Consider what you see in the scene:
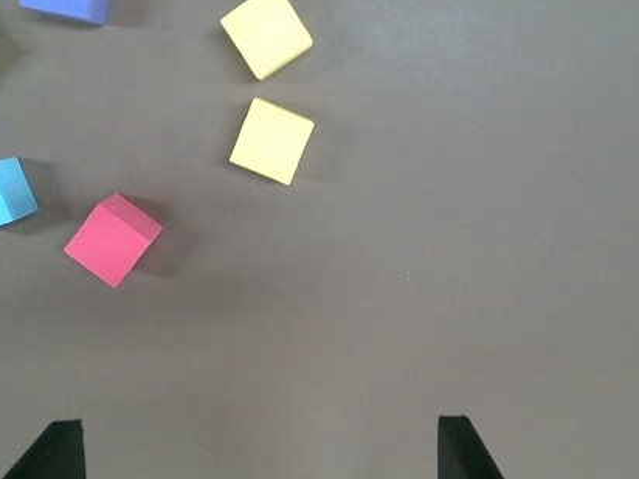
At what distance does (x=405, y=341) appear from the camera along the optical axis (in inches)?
26.04

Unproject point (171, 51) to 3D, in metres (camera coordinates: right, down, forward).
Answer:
(-0.147, -0.186, 0.582)

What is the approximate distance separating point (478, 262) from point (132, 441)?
0.429 meters

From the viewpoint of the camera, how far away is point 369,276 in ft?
2.109

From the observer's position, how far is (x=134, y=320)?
0.644 metres

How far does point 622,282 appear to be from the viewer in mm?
655

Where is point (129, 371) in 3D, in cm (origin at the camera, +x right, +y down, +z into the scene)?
(-20.8, 14.4, 65.7)

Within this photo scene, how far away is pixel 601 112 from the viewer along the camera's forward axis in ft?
2.008

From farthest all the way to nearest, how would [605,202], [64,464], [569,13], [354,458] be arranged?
[354,458] > [605,202] > [569,13] > [64,464]

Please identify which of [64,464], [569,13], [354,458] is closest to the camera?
[64,464]

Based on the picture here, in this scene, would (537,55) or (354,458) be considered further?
(354,458)

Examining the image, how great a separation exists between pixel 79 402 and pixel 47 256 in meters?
0.168

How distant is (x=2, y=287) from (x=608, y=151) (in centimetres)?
65.2

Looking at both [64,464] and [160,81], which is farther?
[160,81]

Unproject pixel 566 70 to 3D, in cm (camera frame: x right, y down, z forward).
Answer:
(24.9, -17.0, 60.1)

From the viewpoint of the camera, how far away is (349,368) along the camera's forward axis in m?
0.666

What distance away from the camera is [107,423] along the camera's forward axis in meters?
0.670

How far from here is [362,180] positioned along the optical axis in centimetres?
61.9

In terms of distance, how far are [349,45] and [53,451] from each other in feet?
1.712

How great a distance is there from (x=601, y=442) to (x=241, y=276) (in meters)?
0.450

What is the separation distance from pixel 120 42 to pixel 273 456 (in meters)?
0.476

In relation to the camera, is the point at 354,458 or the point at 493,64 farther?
the point at 354,458

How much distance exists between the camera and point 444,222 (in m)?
0.632
